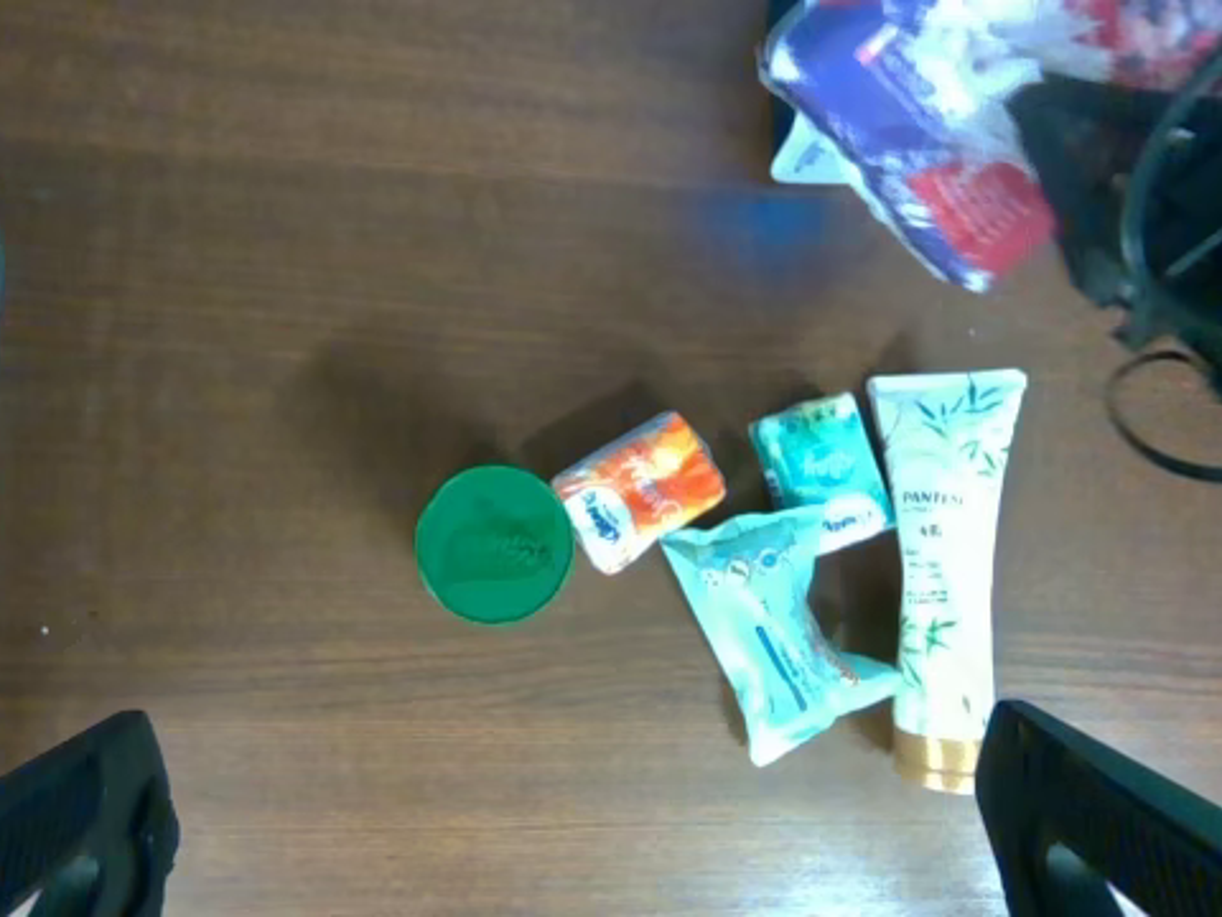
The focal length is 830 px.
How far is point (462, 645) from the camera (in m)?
0.419
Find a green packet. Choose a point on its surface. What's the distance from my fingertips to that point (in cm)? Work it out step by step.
Where the fingertips would meet: at (571, 753), depth ≈ 9.5 cm
Green packet: at (742, 564), depth ≈ 40.2 cm
Forward = object depth − fingertip depth = 40.2 − 9.5 = 30.7 cm
Right of the fingertips ≈ 7.9 cm
Down from the fingertips ≈ 1.6 cm
Total distance = √(forward² + right² + down²) = √(30.7² + 7.9² + 1.6²) = 31.7 cm
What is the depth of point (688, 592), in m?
0.417
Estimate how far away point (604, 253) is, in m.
0.438
